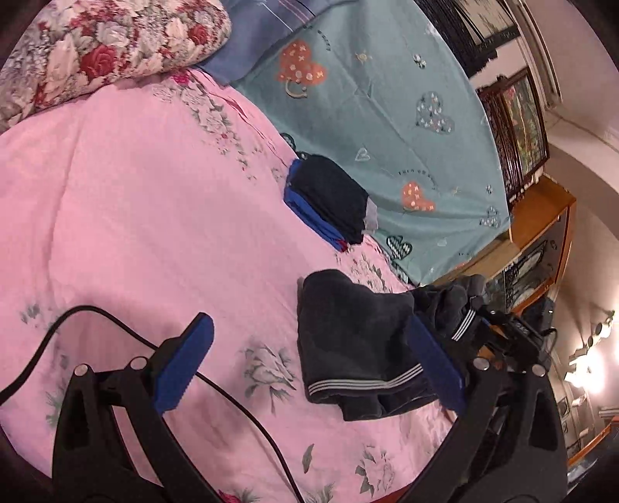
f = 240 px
depth at the pink bedspread @ (x=135, y=217)	18.9 centimetres
deeper of the surface at (x=253, y=202) and the teal sheet @ (x=387, y=116)	the teal sheet @ (x=387, y=116)
farther of the surface at (x=279, y=394) and the surface at (x=173, y=86)	the surface at (x=173, y=86)
farther from camera (the surface at (x=384, y=72) vs the surface at (x=119, y=204))	the surface at (x=384, y=72)
3D distance between the surface at (x=258, y=283) and the pink bedspread @ (x=135, y=217)	16.9 centimetres
closest to lens, the surface at (x=258, y=283) or the surface at (x=332, y=48)	the surface at (x=258, y=283)
